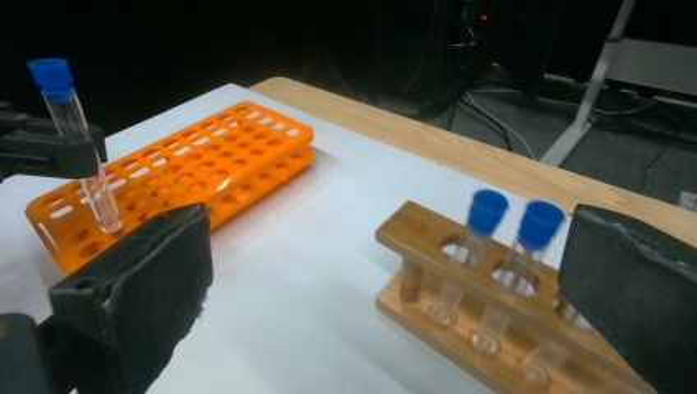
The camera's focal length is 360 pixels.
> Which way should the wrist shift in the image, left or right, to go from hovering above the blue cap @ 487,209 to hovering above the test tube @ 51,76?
left
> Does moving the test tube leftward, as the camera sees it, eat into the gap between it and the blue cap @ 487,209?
no
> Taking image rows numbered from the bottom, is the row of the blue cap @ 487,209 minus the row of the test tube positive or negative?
negative
